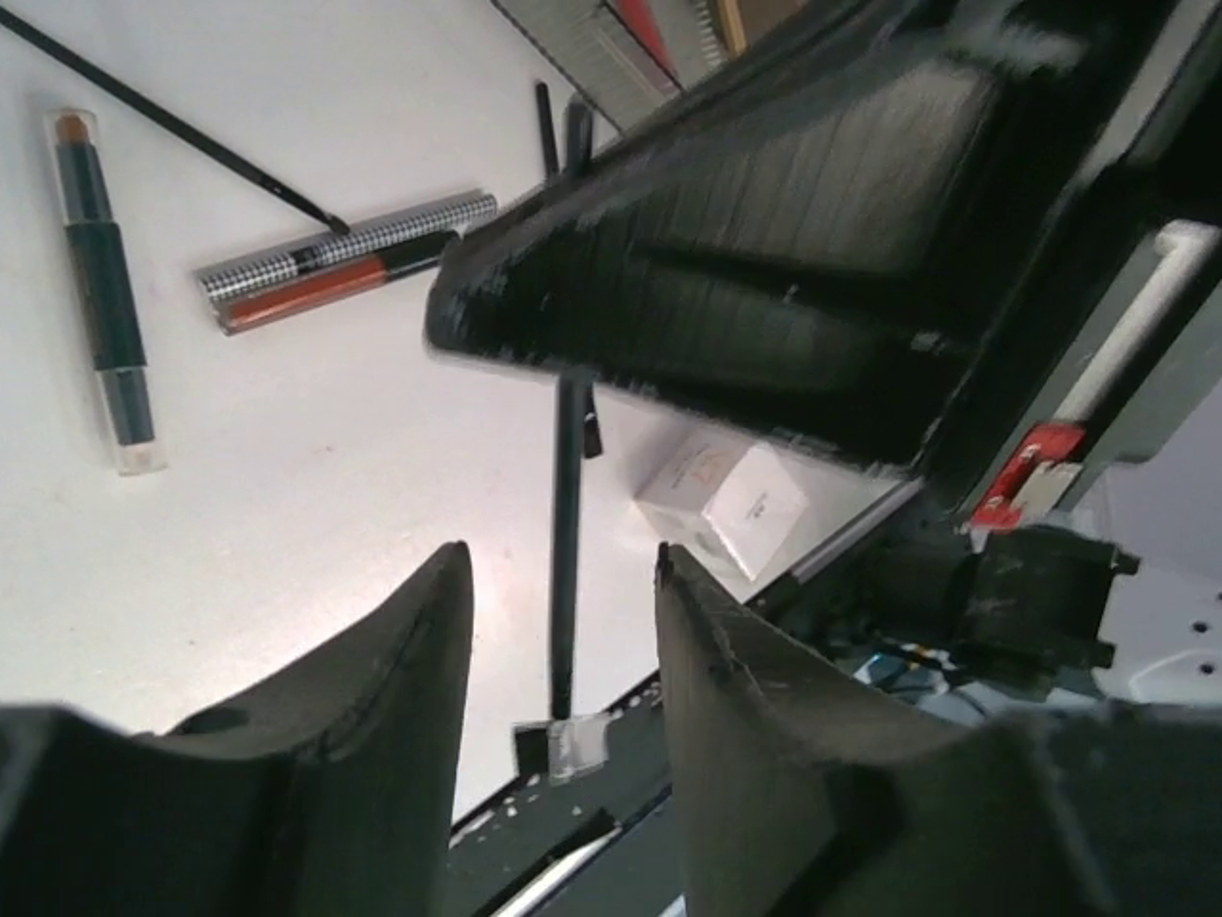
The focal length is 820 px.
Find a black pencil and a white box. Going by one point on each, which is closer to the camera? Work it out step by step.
Black pencil: at (249, 172), depth ≈ 30.7 cm
White box: at (720, 501), depth ≈ 39.2 cm
Comparison: 30.7 < 39.2
Answer: black pencil
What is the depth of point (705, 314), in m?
0.13
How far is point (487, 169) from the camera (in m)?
0.37
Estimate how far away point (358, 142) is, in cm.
33.3
